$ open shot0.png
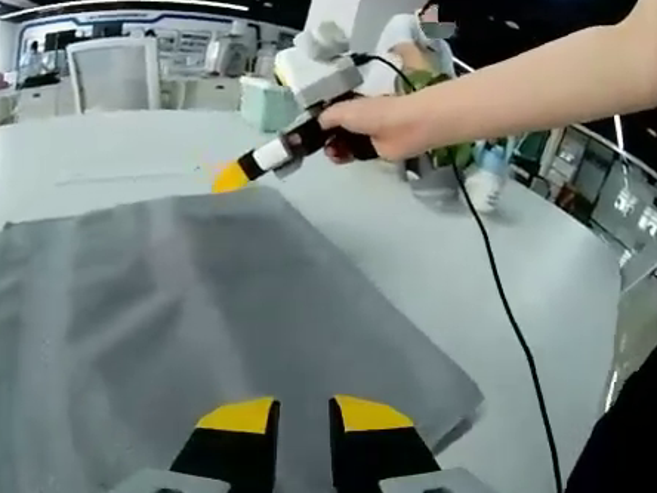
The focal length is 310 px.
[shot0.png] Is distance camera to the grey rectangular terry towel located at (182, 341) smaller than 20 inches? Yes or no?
Yes
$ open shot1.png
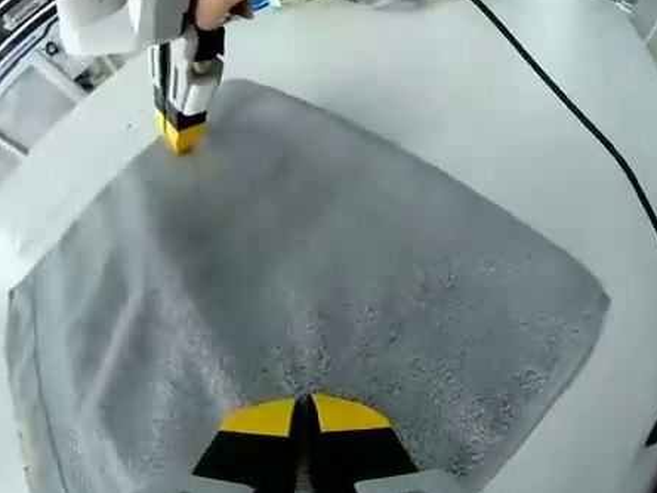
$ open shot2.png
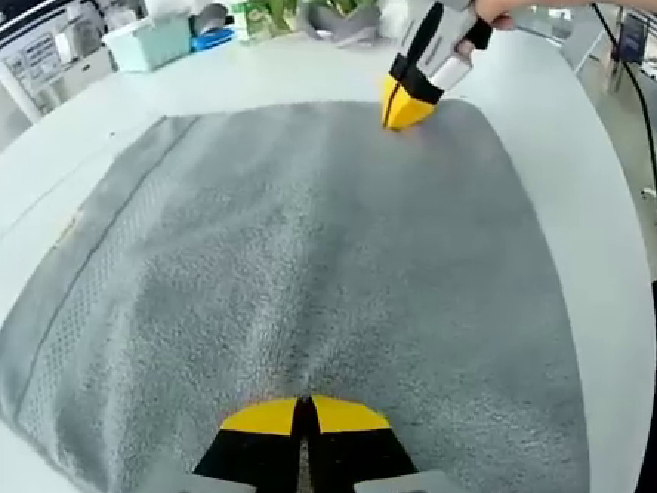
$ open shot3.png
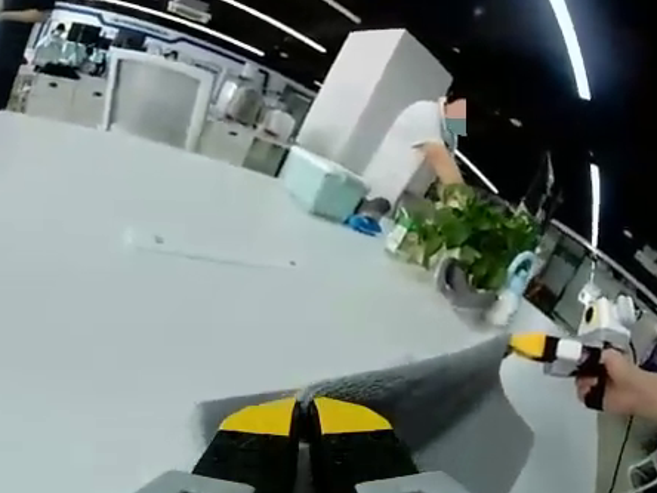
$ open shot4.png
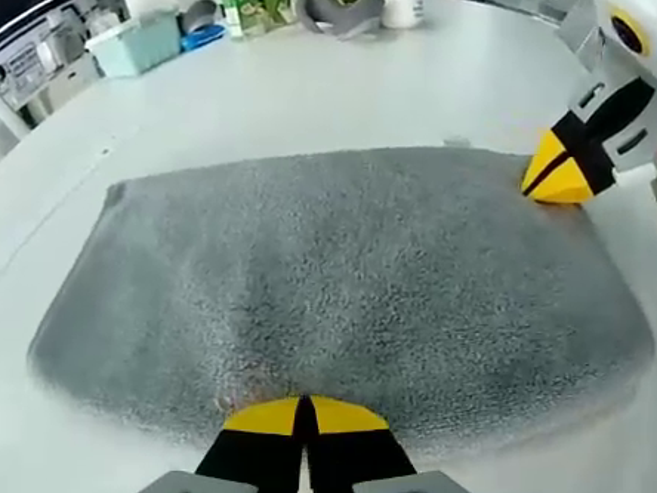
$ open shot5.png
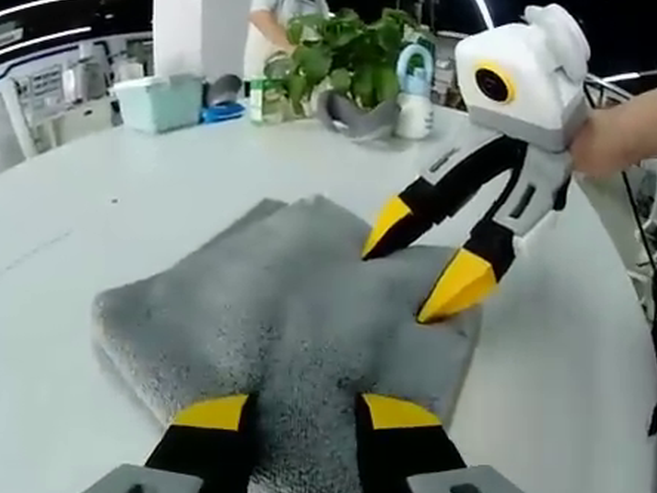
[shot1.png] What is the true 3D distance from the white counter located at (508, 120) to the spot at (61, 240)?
About 15.7 inches
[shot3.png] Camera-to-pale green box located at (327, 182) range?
About 31.3 inches
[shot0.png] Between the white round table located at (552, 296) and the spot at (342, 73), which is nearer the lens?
The spot at (342, 73)
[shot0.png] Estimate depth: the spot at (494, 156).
About 23.6 inches
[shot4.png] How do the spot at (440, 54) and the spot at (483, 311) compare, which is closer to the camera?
The spot at (483, 311)
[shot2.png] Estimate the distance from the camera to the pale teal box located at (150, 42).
About 20.2 inches
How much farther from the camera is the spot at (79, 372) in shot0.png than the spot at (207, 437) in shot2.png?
1.2 inches
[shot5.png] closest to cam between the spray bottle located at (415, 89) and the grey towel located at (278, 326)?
The grey towel
